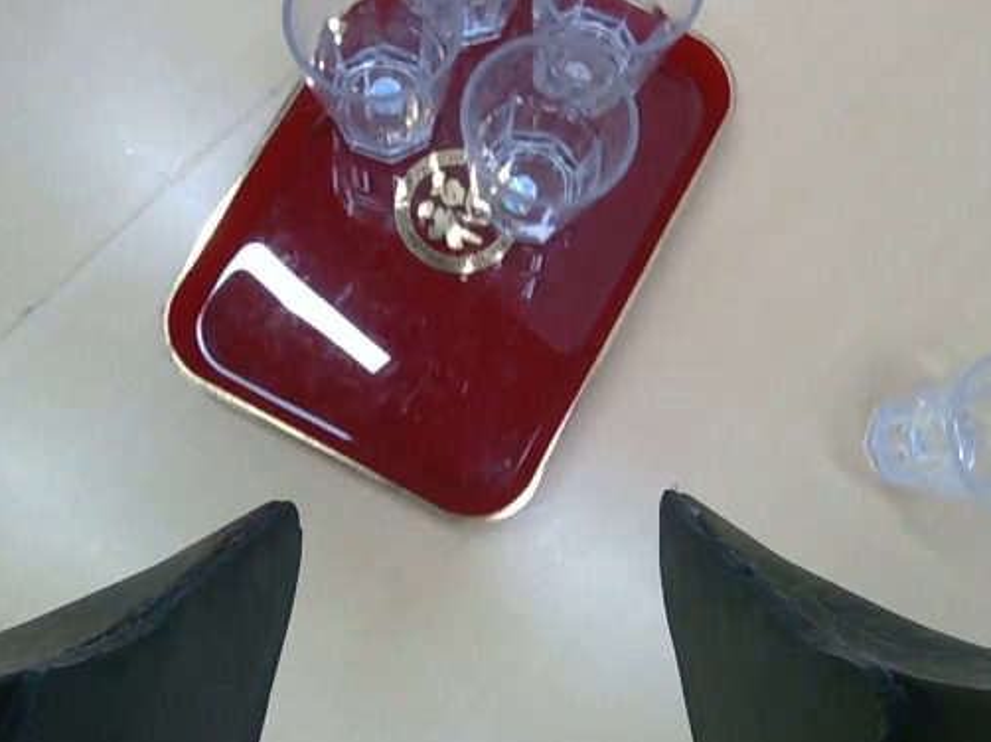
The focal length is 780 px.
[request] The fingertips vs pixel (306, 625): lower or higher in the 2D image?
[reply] The fingertips are higher in the 2D image.
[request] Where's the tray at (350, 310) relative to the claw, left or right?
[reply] Going by the photo, left.
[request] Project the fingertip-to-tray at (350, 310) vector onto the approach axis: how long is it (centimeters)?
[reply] 16.7 centimetres or so.
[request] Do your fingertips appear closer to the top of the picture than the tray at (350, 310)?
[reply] No.
